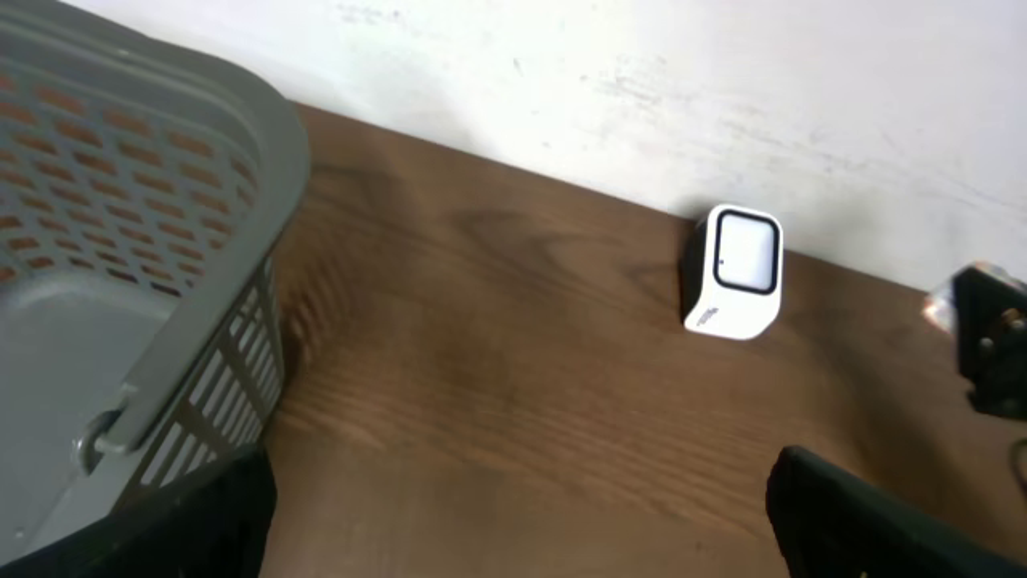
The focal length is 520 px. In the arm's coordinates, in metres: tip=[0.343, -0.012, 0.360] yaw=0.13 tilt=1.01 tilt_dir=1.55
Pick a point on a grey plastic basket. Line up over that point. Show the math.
Grey plastic basket: at (154, 142)
Going straight down, the gripper lands at: (404, 568)
Error right in the image ≈ -0.180 m
Error up in the image ≈ 0.209 m
Image right, in the arm's axes = (cos(yaw), sin(yaw)) = (cos(0.13), sin(0.13)) = (0.992, 0.130)
Image up, in the arm's axes = (-sin(yaw), cos(yaw)) = (-0.130, 0.992)
Move = error right × image right + error up × image up = -0.180 × (0.992, 0.130) + 0.209 × (-0.130, 0.992) = (-0.206, 0.184) m
New position = tip + move = (0.343, -0.012) + (-0.206, 0.184) = (0.137, 0.172) m
Distance to move = √((-0.206)² + 0.184²) = 0.276 m
Already lined up (within 0.02 m)? 0.276 ≥ 0.02, so no
